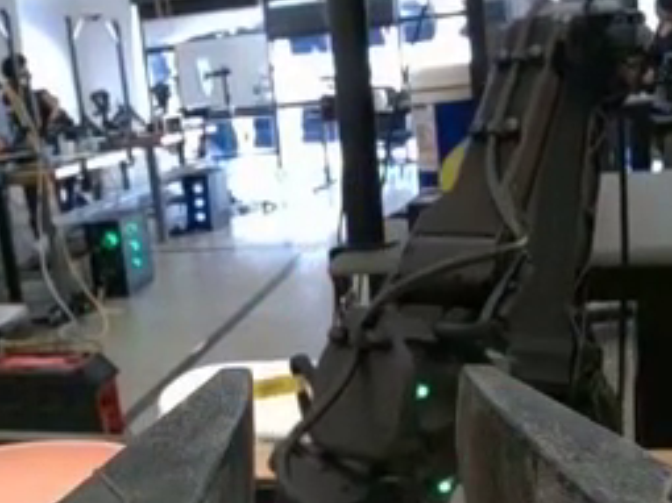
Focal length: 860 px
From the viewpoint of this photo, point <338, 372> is 0.47 m away.
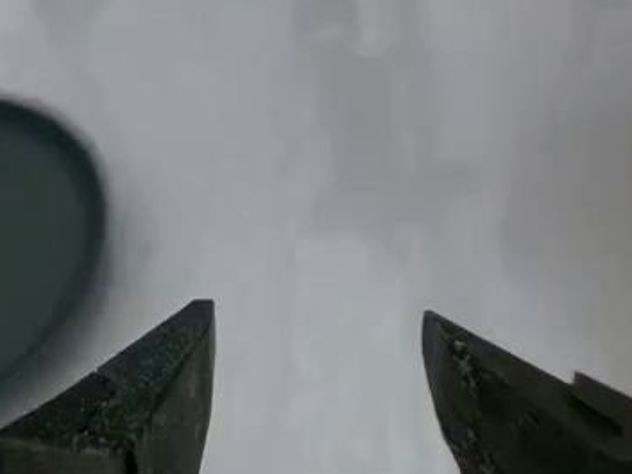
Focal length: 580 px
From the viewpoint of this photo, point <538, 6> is 0.38 m away.
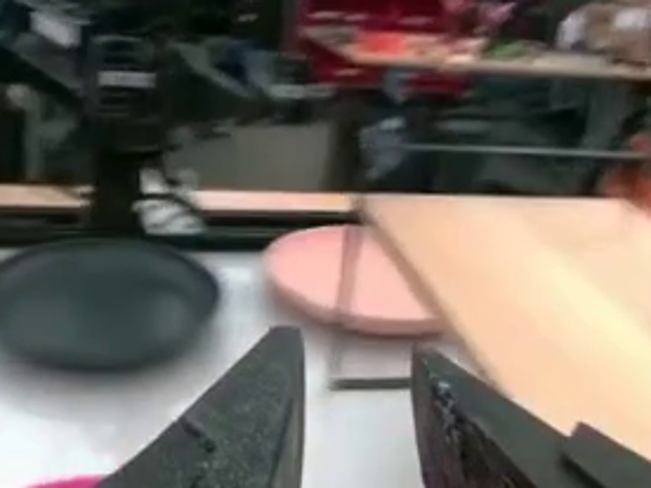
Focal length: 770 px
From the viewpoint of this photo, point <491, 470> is 0.08 m away.
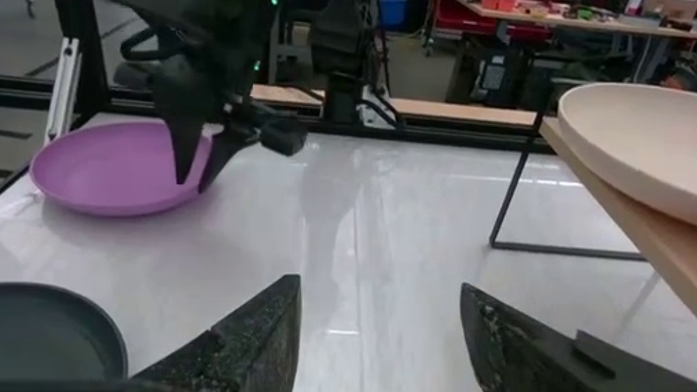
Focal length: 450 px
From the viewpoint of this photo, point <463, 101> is 2.78 m away.
